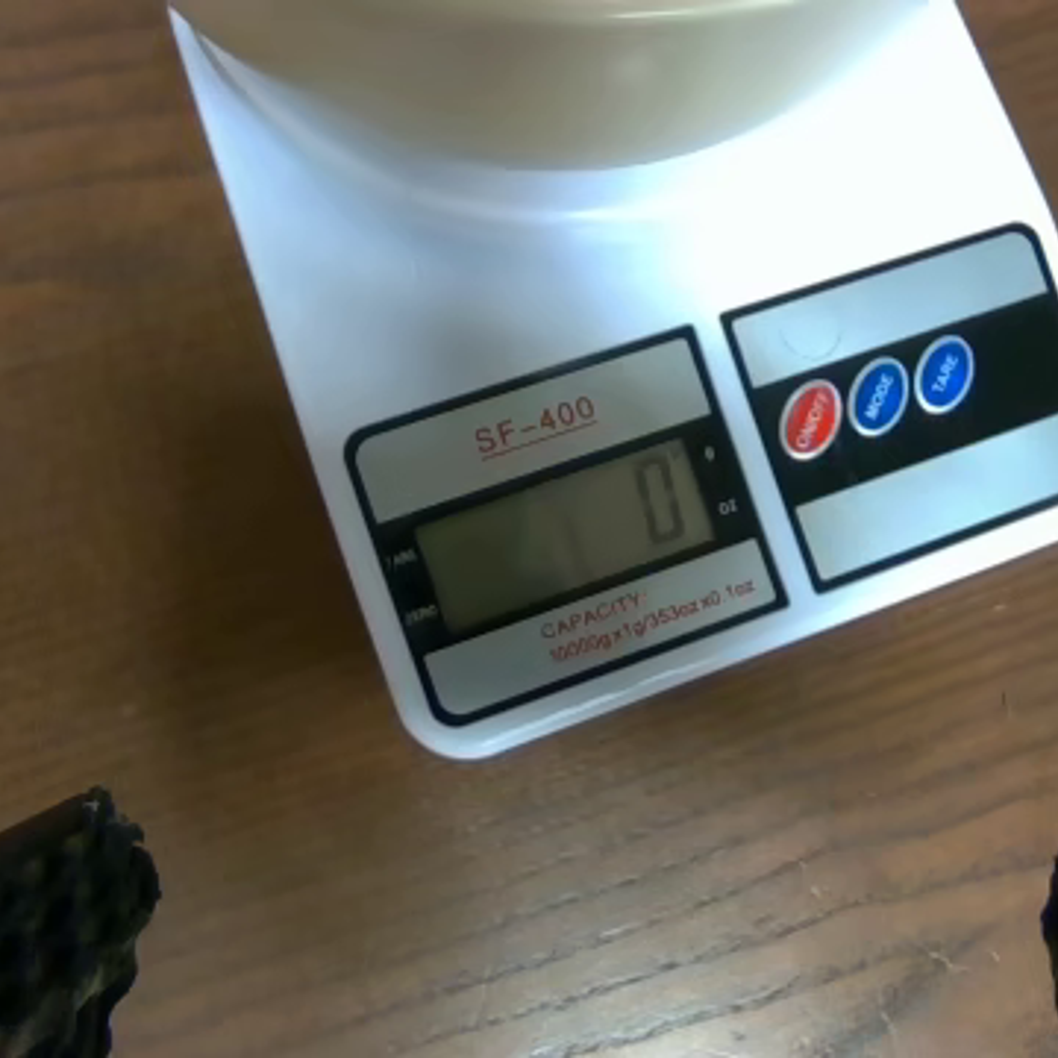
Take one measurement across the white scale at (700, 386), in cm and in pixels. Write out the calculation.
True span ≈ 14.9 cm
Edge pixels: (295, 399), (1025, 156)
Span in pixels = sqrt((1025 - 295)^2 + (399 - 156)^2) = 769 px
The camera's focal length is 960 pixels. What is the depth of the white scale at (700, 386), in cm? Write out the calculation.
Distance = focal length * true span / span in pixels = 960 * 14.9 / 769 = 18.6 cm
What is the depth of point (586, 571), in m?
0.173
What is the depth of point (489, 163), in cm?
16.9
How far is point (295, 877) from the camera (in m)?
0.174
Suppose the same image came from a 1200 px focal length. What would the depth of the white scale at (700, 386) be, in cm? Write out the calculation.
Distance = focal length * true span / span in pixels = 1200 * 14.9 / 769 = 23.3 cm
